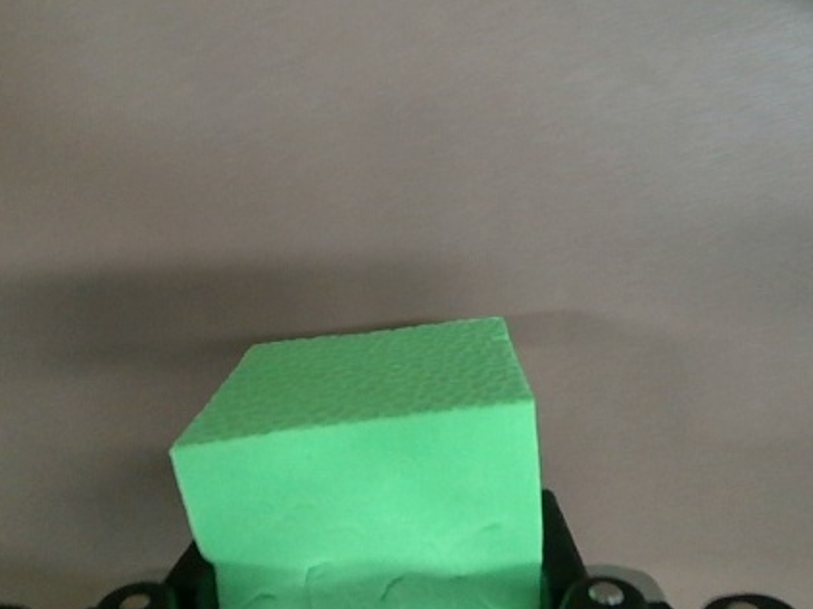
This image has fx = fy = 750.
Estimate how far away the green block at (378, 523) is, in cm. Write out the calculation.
True size ≈ 5.6 cm
Endpoints: (196, 539), (539, 510)
Apparent size = √((539 − 196)² + (539 − 510)²) = 344 px
Depth = focal length × true size ÷ apparent size = 750 × 5.6 ÷ 344 = 12.2 cm
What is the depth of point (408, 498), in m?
0.119
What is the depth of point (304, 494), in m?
0.119
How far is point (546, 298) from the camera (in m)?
0.212
